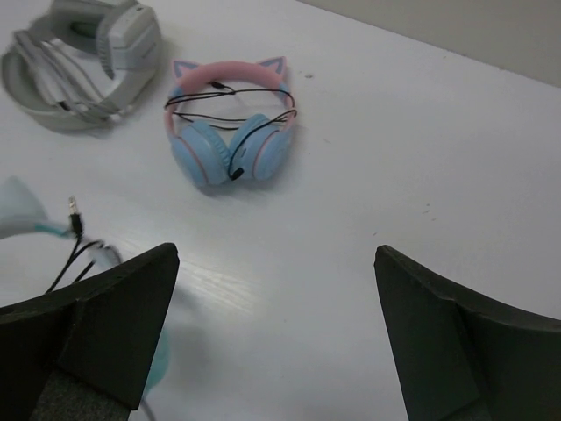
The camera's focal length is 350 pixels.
Prompt: What would you say the width of the headphones at (258, 149) is?
Response: 170 mm

Prompt: what depth is the pointed cat ear at (277, 65) at
Response: 515 mm

